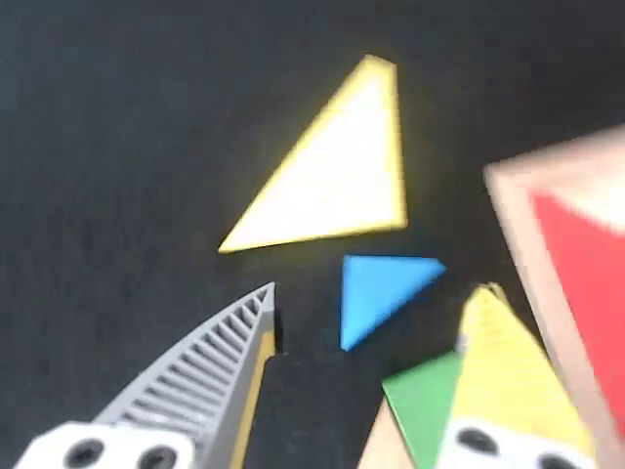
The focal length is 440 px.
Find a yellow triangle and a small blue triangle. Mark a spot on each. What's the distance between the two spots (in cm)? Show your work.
Yellow triangle: pixel (337, 185), depth ≈ 16.9 cm
Small blue triangle: pixel (378, 283), depth ≈ 16.5 cm
Difference across the image ≈ 4.0 cm
Depth difference = 16.9 - 16.5 = 0.4 cm
Total distance = sqrt(difference across the image^2 + depth difference^2) = sqrt(4.0^2 + 0.4^2) = 4.0 cm
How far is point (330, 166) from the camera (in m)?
0.170
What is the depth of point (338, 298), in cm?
16.6
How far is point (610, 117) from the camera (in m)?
0.155
